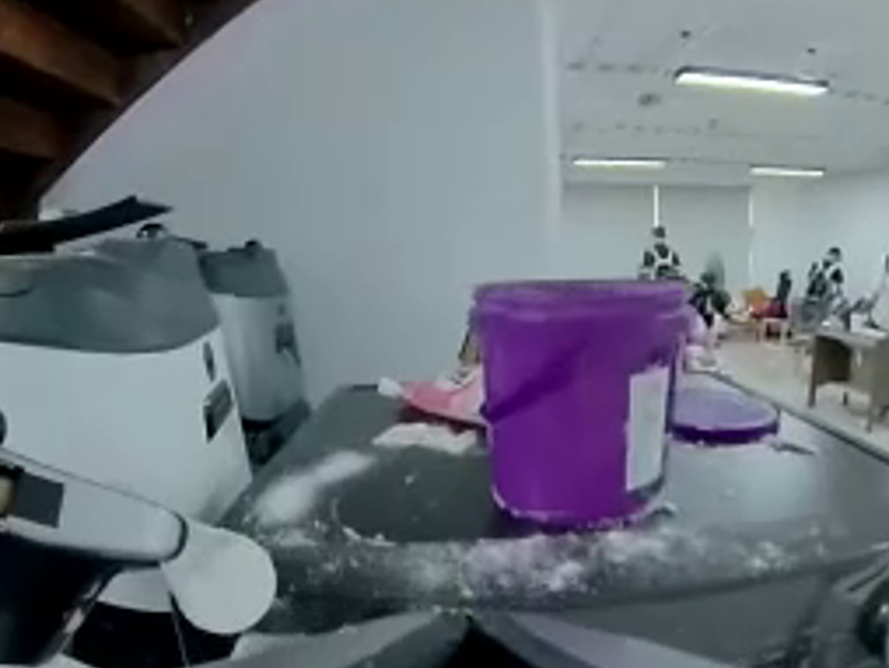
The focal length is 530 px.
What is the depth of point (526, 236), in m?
1.75
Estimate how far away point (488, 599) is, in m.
0.28
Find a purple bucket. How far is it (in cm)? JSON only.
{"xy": [579, 354], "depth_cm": 32.6}
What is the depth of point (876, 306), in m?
3.85
